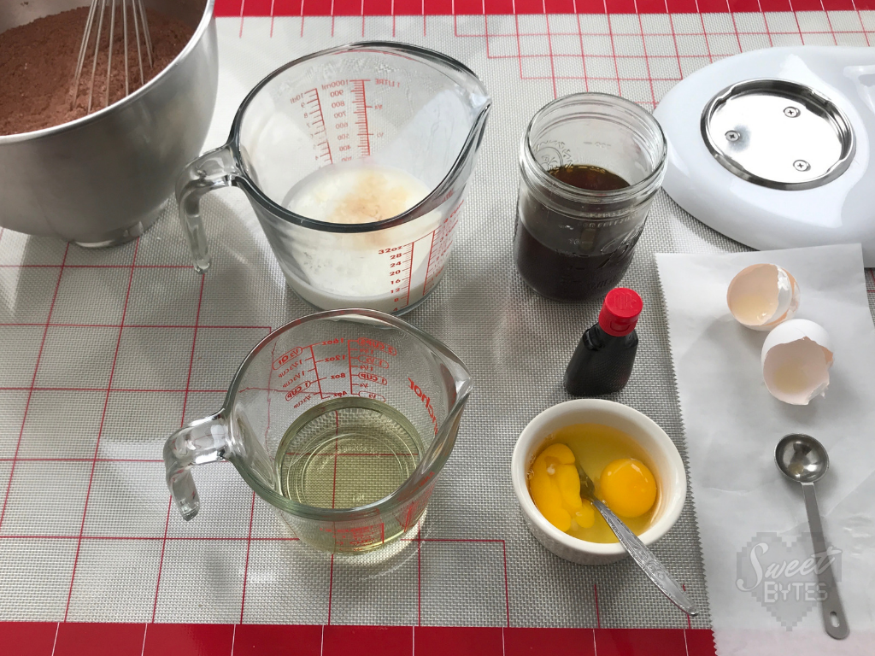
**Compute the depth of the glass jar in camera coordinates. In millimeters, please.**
587 mm

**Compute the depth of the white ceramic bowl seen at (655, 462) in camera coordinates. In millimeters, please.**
563 mm

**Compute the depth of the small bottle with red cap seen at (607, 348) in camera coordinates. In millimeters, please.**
575 mm

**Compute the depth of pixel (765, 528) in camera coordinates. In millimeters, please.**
575 mm

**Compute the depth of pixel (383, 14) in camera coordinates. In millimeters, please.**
801 mm

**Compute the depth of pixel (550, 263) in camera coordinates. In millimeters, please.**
620 mm

